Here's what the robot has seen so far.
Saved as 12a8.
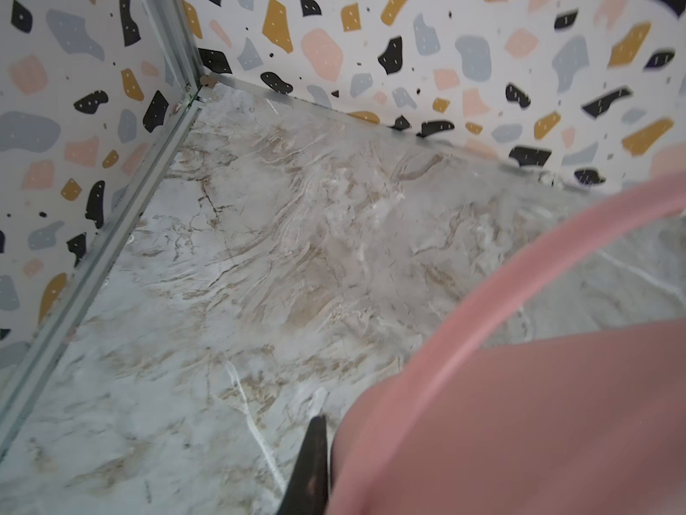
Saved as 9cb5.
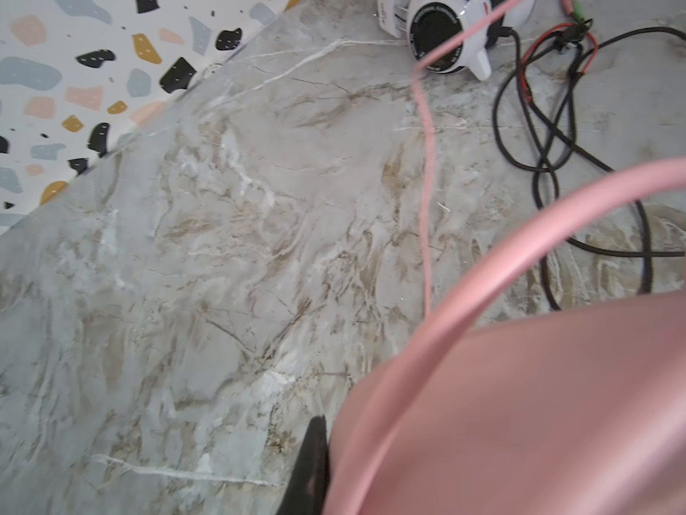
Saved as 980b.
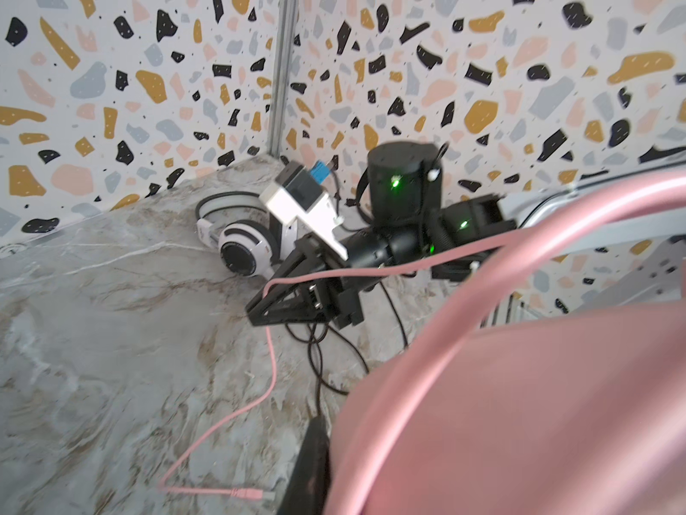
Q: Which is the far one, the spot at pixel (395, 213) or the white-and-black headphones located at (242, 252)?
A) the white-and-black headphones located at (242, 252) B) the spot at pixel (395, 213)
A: A
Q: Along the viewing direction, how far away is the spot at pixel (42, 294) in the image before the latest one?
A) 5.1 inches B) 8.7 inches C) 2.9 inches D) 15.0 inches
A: D
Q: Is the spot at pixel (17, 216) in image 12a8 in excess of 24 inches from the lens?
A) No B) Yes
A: A
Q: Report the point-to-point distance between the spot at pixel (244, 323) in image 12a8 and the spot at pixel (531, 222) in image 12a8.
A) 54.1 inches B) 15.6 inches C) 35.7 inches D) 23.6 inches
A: B
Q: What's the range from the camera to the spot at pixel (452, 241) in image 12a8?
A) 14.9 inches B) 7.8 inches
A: A
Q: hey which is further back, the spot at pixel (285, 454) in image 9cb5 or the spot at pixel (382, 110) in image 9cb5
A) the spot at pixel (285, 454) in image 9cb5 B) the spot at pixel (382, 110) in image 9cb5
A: B
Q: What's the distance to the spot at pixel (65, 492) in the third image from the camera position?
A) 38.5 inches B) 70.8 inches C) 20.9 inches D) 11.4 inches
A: D
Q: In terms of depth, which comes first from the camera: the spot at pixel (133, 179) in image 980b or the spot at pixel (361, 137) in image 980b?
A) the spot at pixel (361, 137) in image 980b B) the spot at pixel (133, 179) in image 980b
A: B
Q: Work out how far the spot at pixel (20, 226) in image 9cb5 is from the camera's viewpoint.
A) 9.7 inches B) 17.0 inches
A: B
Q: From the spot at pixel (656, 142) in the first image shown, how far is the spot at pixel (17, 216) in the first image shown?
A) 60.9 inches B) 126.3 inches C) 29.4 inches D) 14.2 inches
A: C
